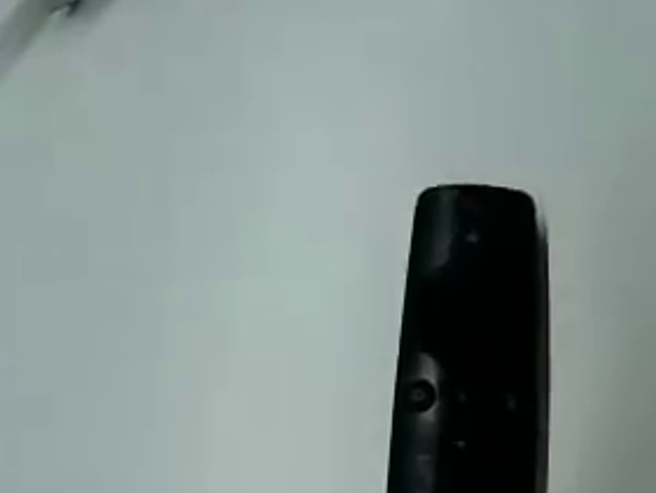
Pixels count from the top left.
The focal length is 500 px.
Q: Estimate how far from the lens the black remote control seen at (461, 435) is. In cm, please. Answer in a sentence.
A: Looking through the camera, the black remote control seen at (461, 435) is about 10.6 centimeters away.
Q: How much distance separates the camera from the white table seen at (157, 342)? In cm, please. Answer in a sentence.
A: The white table seen at (157, 342) appears at a camera distance of 17.3 centimeters.
